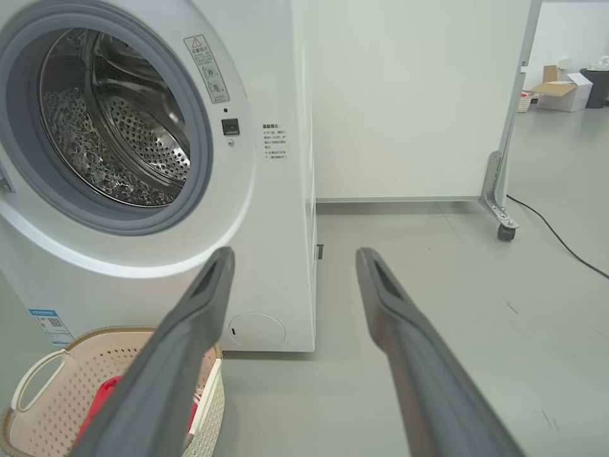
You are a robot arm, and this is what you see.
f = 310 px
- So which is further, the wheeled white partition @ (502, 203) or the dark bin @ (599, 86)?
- the dark bin
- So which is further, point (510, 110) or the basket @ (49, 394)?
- point (510, 110)
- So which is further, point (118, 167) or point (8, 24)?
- point (118, 167)
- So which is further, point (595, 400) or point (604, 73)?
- point (604, 73)
